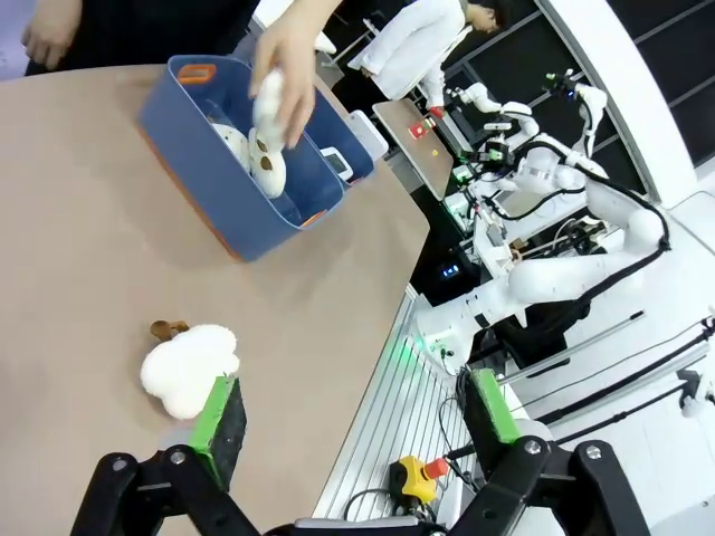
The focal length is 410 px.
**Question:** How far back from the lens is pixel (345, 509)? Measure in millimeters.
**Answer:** Its depth is about 599 mm.

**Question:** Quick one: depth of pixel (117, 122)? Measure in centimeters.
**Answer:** The depth is 41.3 cm.

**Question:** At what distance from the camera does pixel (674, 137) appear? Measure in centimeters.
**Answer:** Depth: 289.2 cm.

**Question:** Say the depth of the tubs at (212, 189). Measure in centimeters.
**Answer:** Close to 43.9 cm.

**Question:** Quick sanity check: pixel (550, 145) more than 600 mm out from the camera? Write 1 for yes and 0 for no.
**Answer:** 1

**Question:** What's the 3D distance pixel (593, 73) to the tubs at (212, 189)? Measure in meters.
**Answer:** I'd say 4.075 m.

